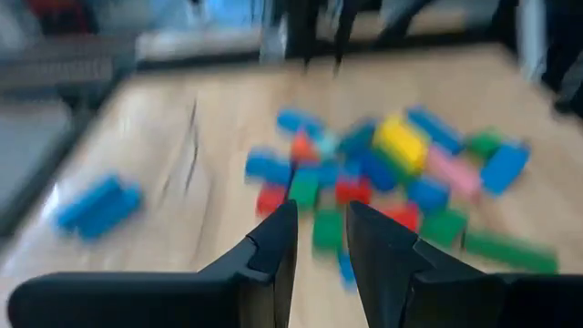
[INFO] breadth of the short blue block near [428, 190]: 4.2 cm
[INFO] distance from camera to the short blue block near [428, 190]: 31.3 cm
